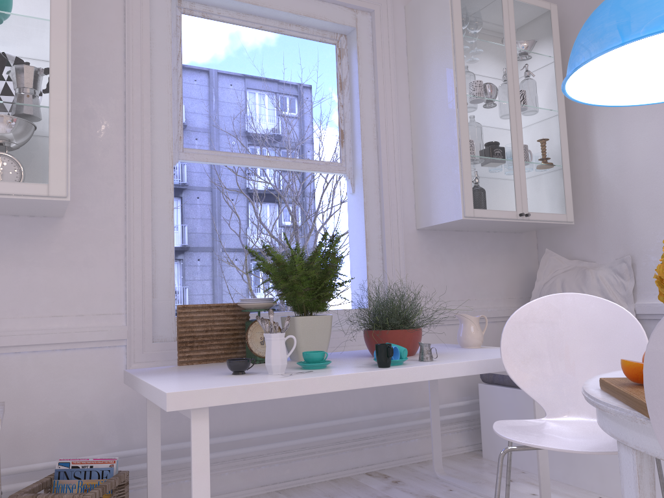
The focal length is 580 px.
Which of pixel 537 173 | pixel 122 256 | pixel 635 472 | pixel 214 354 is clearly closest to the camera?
pixel 635 472

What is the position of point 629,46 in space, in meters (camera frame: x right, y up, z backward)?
(0.90, 0.61, -1.73)

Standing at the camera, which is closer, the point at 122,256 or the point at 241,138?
the point at 122,256

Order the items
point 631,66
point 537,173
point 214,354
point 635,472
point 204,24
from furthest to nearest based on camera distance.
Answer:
point 537,173 → point 204,24 → point 214,354 → point 631,66 → point 635,472

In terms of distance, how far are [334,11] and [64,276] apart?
197 centimetres

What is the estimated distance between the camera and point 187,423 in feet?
8.29

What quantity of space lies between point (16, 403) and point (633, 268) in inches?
118

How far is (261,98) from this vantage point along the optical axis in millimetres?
3020

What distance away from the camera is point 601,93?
176cm

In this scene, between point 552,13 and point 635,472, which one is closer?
point 635,472

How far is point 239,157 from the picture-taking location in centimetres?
291

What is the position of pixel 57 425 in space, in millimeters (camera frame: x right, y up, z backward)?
(-1093, -704, -2290)

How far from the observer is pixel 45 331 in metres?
2.29

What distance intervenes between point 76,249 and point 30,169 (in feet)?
1.62

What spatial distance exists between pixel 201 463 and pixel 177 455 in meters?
1.01

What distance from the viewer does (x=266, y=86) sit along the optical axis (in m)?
3.04

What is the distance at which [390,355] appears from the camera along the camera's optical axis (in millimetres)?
1903

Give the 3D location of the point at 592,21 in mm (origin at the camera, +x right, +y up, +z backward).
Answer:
(664, 580, -1464)

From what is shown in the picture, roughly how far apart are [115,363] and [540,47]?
9.17ft

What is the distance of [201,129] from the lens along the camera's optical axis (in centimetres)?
285

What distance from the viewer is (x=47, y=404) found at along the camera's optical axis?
228 centimetres

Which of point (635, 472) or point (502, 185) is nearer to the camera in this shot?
point (635, 472)

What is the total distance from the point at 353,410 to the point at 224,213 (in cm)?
371
